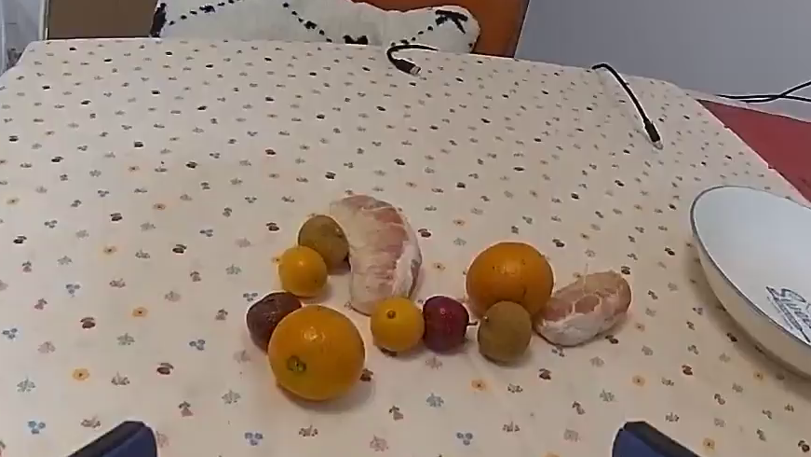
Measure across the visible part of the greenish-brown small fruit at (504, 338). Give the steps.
True size ≈ 3.0 cm
Edges: (504, 301), (504, 363)
Apparent size = 363 - 301 = 62 px
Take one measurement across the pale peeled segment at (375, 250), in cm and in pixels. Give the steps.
True size ≈ 3.7 cm
Edges: (350, 257), (417, 239)
Apparent size = √((417 - 350)² + (257 - 239)²) = 69 px
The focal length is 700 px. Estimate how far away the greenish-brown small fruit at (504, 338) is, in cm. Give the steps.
Distance from the camera = focal length · true size / apparent size = 700 · 3.0 / 62 = 33.9 cm
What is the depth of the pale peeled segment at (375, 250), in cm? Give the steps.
Distance from the camera = focal length · true size / apparent size = 700 · 3.7 / 69 = 37.5 cm
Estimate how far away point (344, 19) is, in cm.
96.9
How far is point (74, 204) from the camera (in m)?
0.37
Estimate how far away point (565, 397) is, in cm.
32.3
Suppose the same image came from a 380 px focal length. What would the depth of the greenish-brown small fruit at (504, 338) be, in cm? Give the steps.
Distance from the camera = focal length · true size / apparent size = 380 · 3.0 / 62 = 18.4 cm
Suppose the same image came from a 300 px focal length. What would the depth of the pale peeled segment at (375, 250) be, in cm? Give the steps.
Distance from the camera = focal length · true size / apparent size = 300 · 3.7 / 69 = 16.1 cm
